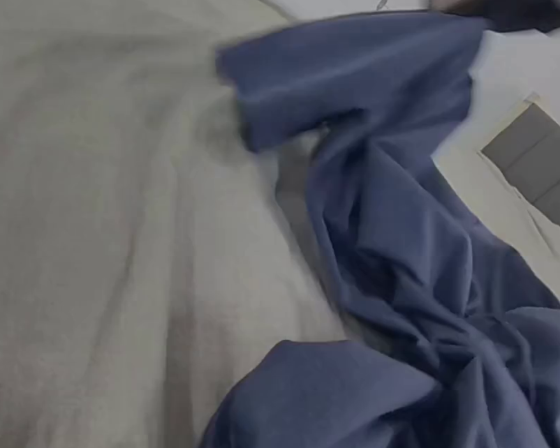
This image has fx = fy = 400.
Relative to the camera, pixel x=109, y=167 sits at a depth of 159 mm.
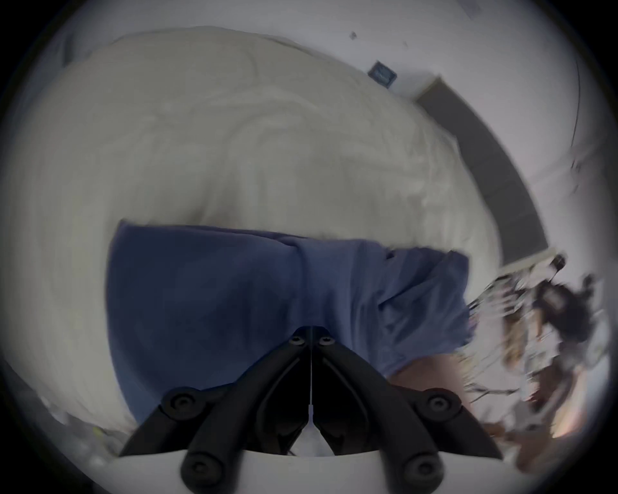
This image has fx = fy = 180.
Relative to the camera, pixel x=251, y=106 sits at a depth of 179 mm.
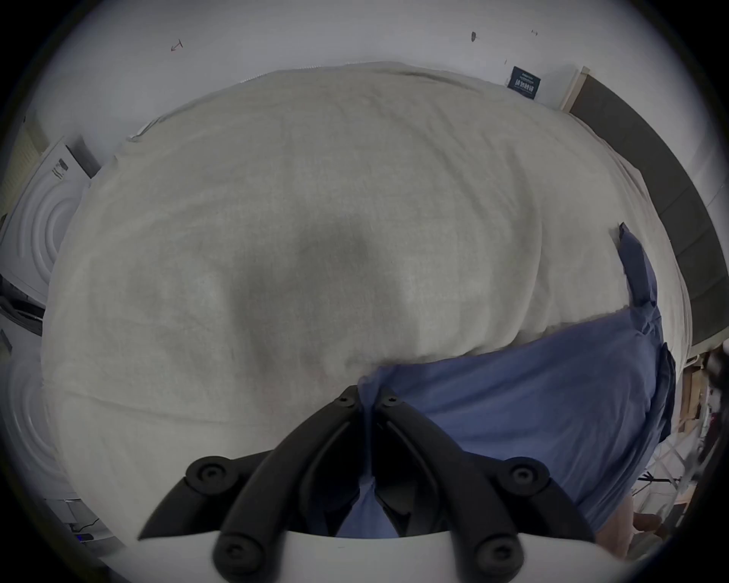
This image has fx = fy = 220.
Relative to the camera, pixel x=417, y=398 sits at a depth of 113 mm.
